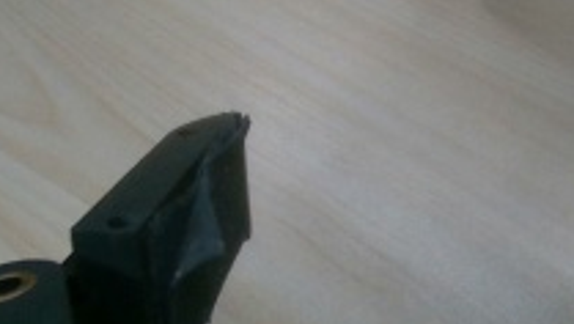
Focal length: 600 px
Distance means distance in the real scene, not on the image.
Question: Between point column 276, row 322 and point column 270, row 306, what's the distance?
Answer: 0.004 m

Question: Between point column 317, row 67 and point column 204, row 39, what's the distance?
A: 0.035 m
B: 0.023 m
C: 0.054 m
Answer: A

Question: Between point column 534, row 42 and point column 352, row 17, what's the distance?
A: 0.034 m
B: 0.081 m
C: 0.052 m
D: 0.125 m
Answer: C

Question: I'd like the distance from the camera to point column 317, row 67.
A: 0.164 m
B: 0.083 m
Answer: A

Question: depth from camera for point column 204, row 39
A: 0.026 m
B: 0.176 m
C: 0.049 m
D: 0.093 m
Answer: B

